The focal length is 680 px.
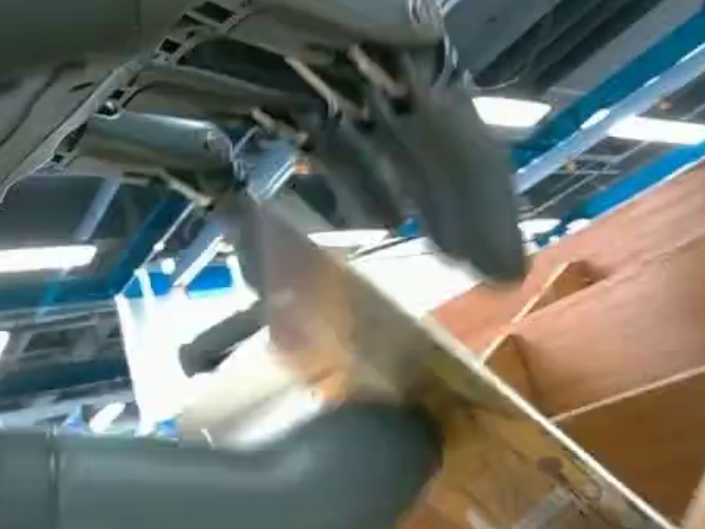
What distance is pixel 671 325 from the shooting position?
0.550 feet

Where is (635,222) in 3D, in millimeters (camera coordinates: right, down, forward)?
(91, -14, 212)

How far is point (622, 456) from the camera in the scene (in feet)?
0.351

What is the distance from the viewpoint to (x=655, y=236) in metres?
0.207

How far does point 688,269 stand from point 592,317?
3.0 centimetres

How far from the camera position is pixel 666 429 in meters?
0.101

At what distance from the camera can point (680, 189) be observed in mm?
200

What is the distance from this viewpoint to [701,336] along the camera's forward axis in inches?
6.38

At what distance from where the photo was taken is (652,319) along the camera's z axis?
0.563 feet

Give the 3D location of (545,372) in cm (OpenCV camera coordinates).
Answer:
(5.8, 3.2, 19.7)

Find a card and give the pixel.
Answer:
(456, 379)

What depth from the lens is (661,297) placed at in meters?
0.170
